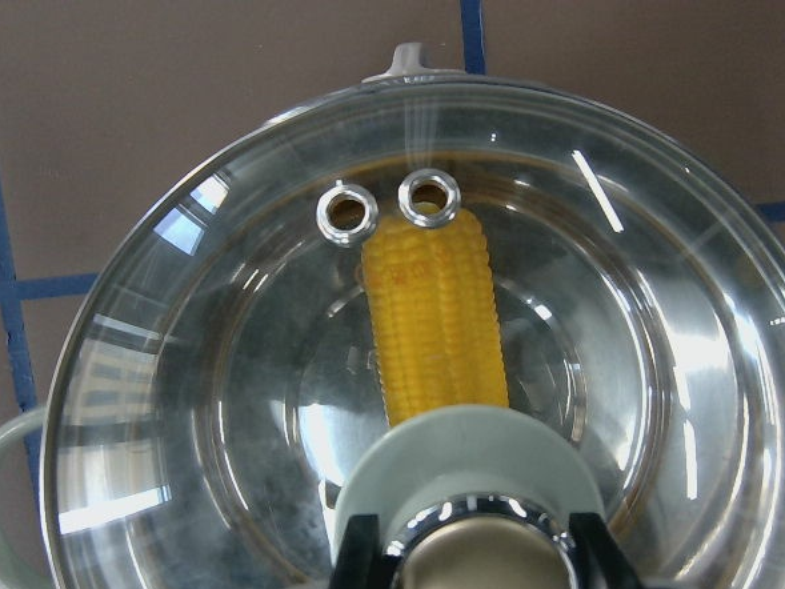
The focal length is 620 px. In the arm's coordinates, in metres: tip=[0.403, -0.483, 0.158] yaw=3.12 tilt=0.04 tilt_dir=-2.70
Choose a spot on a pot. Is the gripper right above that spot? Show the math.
Pot: pixel (215, 405)
Going straight down, the gripper lands at: (473, 547)
Gap right in the picture ≈ -0.089 m
Gap up in the picture ≈ 0.023 m
Picture right, in the arm's axes = (cos(yaw), sin(yaw)) = (cos(3.12), sin(3.12)) = (-1.000, 0.022)
Picture up, in the arm's axes = (-sin(yaw), cos(yaw)) = (-0.022, -1.000)
Move = gap right × picture right + gap up × picture up = -0.089 × (-1.000, 0.022) + 0.023 × (-0.022, -1.000) = (0.088, -0.025) m
Goal = tip + move = (0.403, -0.483) + (0.088, -0.025) = (0.491, -0.508) m
Distance to move = √(0.088² + (-0.025)²) = 0.091 m
Lined up (within 0.02 m)? 0.091 ≥ 0.02, so no
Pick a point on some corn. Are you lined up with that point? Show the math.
Corn: pixel (428, 276)
Going straight down, the gripper lands at: (473, 547)
Gap right in the picture ≈ -0.009 m
Gap up in the picture ≈ 0.070 m
Picture right, in the arm's axes = (cos(yaw), sin(yaw)) = (cos(3.12), sin(3.12)) = (-1.000, 0.022)
Picture up, in the arm's axes = (-sin(yaw), cos(yaw)) = (-0.022, -1.000)
Move = gap right × picture right + gap up × picture up = -0.009 × (-1.000, 0.022) + 0.070 × (-0.022, -1.000) = (0.007, -0.070) m
Goal = tip + move = (0.403, -0.483) + (0.007, -0.070) = (0.410, -0.553) m
Distance to move = √(0.007² + (-0.070)²) = 0.070 m
Lined up (within 0.02 m)? 0.070 ≥ 0.02, so no
